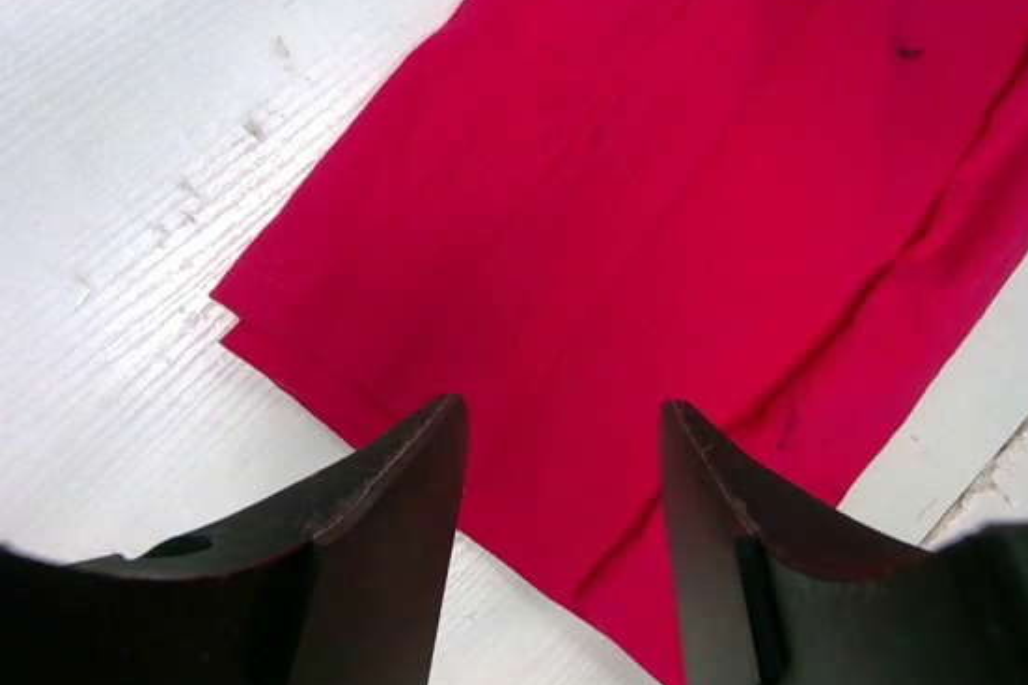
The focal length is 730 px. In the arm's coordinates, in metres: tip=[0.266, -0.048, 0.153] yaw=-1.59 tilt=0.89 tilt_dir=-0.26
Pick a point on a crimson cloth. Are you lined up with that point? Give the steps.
Crimson cloth: pixel (743, 131)
Spot straight below the gripper: (476, 366)
Gap right in the picture ≈ 0.108 m
Gap up in the picture ≈ 0.095 m
Picture right, in the arm's axes = (cos(yaw), sin(yaw)) = (cos(-1.59), sin(-1.59)) = (-0.019, -1.000)
Picture up, in the arm's axes = (-sin(yaw), cos(yaw)) = (1.000, -0.019)
Move = gap right × picture right + gap up × picture up = 0.108 × (-0.019, -1.000) + 0.095 × (1.000, -0.019) = (0.093, -0.110) m
Target = tip + move = (0.266, -0.048) + (0.093, -0.110) = (0.359, -0.158) m
Length of the move = √(0.093² + (-0.110)²) = 0.144 m
Lined up (within 0.02 m)? 0.144 ≥ 0.02, so no
